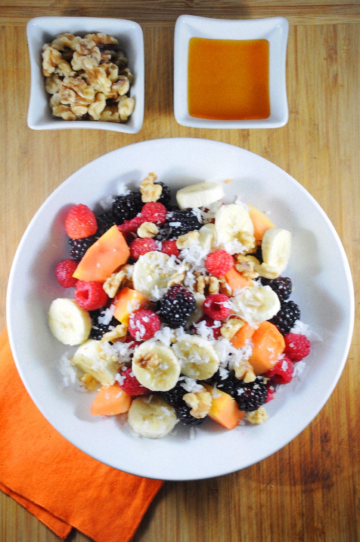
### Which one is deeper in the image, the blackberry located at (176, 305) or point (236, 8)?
point (236, 8)

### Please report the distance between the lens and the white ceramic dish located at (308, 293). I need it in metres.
0.460 m

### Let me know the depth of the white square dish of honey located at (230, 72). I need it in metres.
0.466 m

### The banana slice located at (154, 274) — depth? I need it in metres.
0.428 m

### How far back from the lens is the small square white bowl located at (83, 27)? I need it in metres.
0.443 m

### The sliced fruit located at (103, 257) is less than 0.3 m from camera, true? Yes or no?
no

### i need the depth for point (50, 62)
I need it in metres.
0.440 m

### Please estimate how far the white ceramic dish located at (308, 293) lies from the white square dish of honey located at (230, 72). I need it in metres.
0.169 m

